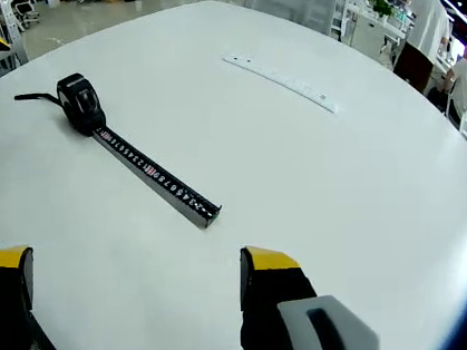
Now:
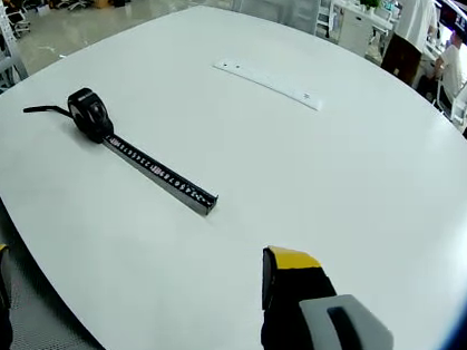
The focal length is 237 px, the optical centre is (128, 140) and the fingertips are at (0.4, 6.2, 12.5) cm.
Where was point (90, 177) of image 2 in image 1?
[78, 174]
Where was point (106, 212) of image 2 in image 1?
[89, 216]
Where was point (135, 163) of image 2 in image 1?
[127, 161]
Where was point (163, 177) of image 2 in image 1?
[157, 179]
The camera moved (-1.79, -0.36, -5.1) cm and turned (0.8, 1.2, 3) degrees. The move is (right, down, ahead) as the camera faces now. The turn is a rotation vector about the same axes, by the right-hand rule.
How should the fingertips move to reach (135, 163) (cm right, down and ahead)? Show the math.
Match in image 1: (127, 161)
Lens distortion: small
Corrected for the turn = (127, 161) rotated by (-0.8, -1.2, -3) degrees = (123, 164)
Parallax in x = 123 - 135 = -12 px
Pixels from centre = 123 - 128 = -5 px
Depth = (focal length × move right - pixels from centre × move ahead) / parallax = (237 × (-1.79) - (-5) × (-5.1)) / (-12) = (-424.23 - 25.5) / (-12) = -449.73 / (-12) = 37.5 cm
Right of the camera = (x - centre x) × depth / focal length = (135 - 128) × 37.5 / 237 = 1.1 cm
Down from the camera = (y - centre y) × depth / focal length = (163 - 140) × 37.5 / 237 = 3.6 cm
Offset = (right, down, depth) - fingertips = (1.1, 3.6, 37.5) - (0.4, 6.2, 12.5) = (0.7, -2.6, 25.0) cm
If I closed now, would that point be between the fingertips? no
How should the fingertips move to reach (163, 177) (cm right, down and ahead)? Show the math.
Match in image 1: (157, 179)
Lens distortion: small
Corrected for the turn = (157, 179) rotated by (-0.8, -1.2, -3) degrees = (154, 181)
Parallax in x = 154 - 163 = -9 px, too small to triangulate
Depth ≈ 33.9 cm
Right of the camera = (x - centre x) × depth / focal length = (163 - 128) × 33.9 / 237 = 5.0 cm
Down from the camera = (y - centre y) × depth / focal length = (177 - 140) × 33.9 / 237 = 5.3 cm
Offset = (right, down, depth) - fingertips = (5.0, 5.3, 33.9) - (0.4, 6.2, 12.5) = (4.6, -0.9, 21.4) cm
If I closed now, would that point be between the fingertips? no
